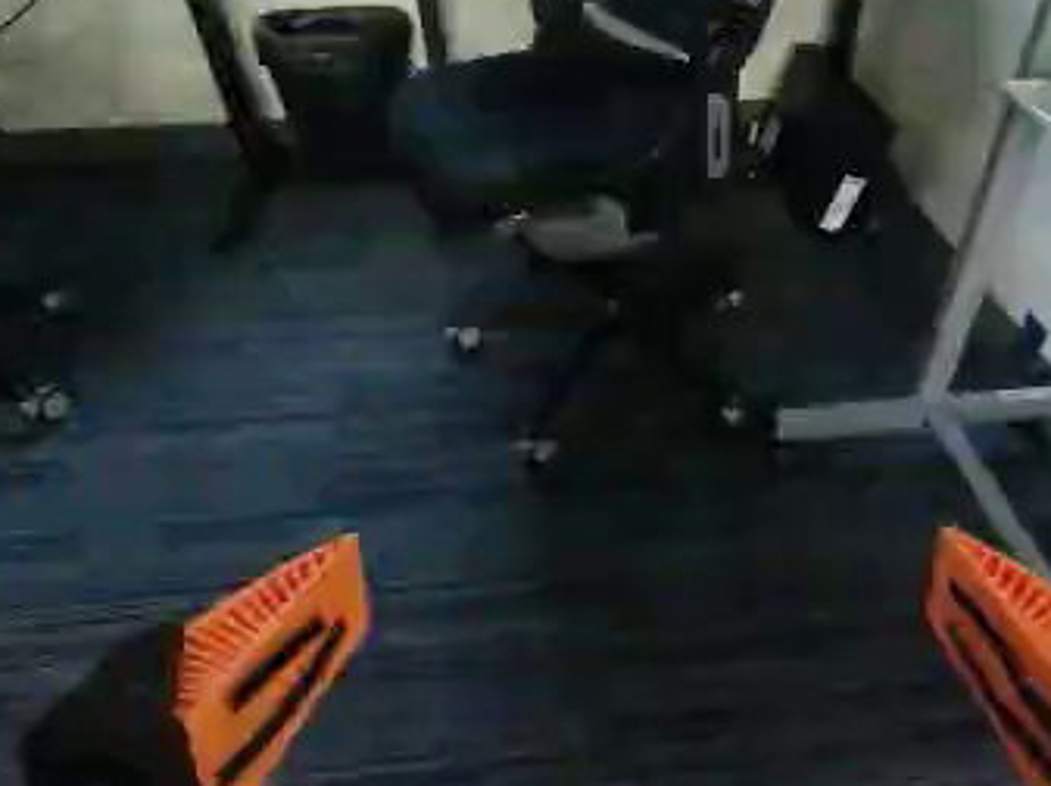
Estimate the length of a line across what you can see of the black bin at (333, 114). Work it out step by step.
Actual size ≈ 43.8 cm
Edges: (333, 7), (333, 179)
Size in the image = 179 - 7 = 172 px
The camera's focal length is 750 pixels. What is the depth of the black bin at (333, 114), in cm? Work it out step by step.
Distance = focal length · actual size / size in the image = 750 · 43.8 / 172 = 191.0 cm
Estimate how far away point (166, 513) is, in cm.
121.4
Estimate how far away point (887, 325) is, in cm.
161.1
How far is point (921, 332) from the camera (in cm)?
157.6
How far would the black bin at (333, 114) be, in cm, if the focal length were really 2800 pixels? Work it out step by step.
Distance = focal length · actual size / size in the image = 2800 · 43.8 / 172 = 713.0 cm
